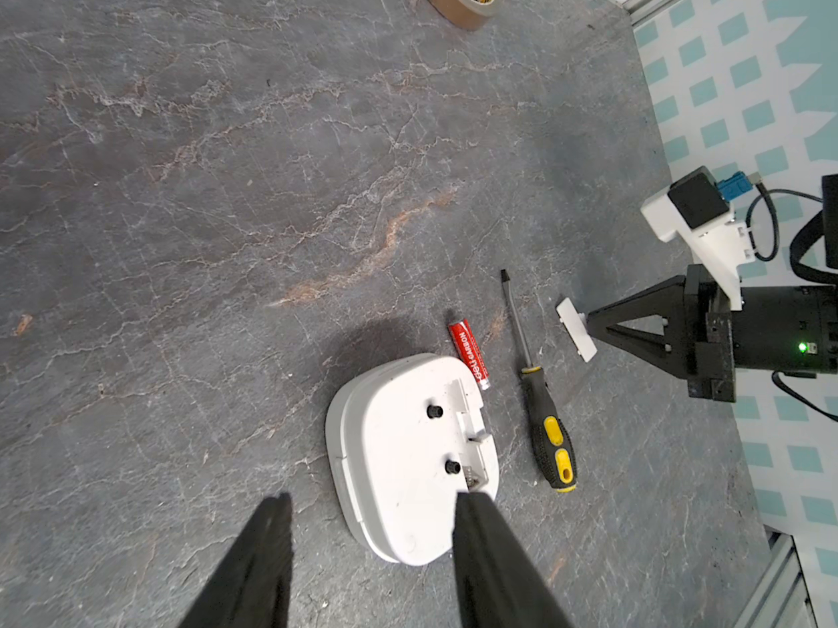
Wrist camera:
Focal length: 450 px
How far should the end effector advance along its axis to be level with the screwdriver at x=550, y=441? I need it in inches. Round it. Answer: About 7 in along the axis.
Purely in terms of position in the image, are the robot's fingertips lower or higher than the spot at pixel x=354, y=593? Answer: The robot's fingertips are higher in the image.
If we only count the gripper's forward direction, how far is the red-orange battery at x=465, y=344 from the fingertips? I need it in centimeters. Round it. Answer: About 19 cm.
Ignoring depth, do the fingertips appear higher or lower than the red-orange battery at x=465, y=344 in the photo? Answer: The fingertips are lower in the photo.
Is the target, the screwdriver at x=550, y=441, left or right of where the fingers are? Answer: For the screwdriver at x=550, y=441, it's right.
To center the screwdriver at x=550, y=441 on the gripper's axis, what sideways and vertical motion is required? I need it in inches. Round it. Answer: Aligning the claw with the screwdriver at x=550, y=441 in the gripper's frame takes 5 in right and 6 in down.
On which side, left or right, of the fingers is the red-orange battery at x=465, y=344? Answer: Hmm, right.
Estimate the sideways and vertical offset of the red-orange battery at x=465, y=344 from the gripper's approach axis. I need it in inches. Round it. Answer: The gripper should go 3 in right and 4 in down.
